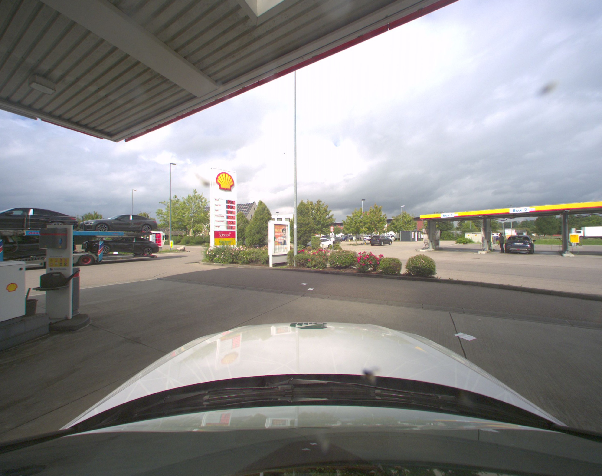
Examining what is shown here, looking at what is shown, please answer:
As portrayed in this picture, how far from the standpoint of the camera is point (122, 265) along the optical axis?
15.5m

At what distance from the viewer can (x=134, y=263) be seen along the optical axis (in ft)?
54.3

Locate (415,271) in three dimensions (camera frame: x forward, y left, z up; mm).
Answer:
(8243, -4022, -1247)

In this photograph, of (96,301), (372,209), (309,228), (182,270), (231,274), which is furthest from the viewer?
(372,209)

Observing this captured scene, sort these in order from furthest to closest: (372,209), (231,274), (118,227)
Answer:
(372,209)
(118,227)
(231,274)

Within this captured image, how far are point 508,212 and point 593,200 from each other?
14.9 ft

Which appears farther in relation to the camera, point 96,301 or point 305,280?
point 305,280

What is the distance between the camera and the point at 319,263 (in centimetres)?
1093

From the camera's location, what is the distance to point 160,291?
7106 millimetres

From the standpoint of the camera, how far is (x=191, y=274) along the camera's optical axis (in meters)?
10.6

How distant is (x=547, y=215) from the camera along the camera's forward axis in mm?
20721

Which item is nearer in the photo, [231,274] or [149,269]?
[231,274]

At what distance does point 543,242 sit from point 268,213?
3762 cm

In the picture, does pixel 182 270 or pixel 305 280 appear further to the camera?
pixel 182 270

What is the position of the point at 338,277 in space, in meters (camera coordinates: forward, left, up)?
(8.95, -1.34, -1.59)

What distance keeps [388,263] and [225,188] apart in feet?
45.3

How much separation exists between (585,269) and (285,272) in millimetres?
14016

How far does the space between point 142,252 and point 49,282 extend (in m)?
16.5

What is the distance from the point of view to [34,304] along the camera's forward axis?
11.8 ft

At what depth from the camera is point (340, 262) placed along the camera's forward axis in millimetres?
10250

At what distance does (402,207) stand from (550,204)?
3632 cm

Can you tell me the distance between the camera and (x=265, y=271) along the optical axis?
439 inches

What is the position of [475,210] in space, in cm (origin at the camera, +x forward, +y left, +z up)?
(1967, -1486, 221)
